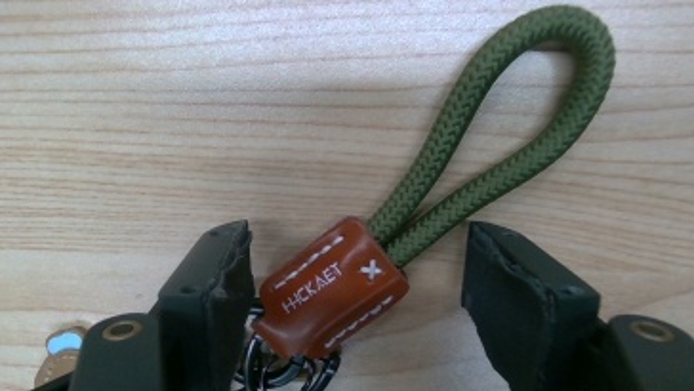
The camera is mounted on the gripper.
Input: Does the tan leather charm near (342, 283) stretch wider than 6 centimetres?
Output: No.
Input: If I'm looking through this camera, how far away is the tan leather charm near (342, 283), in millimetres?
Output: Approximately 94 millimetres.
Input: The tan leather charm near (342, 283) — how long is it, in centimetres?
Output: I'd say 3.3 centimetres.
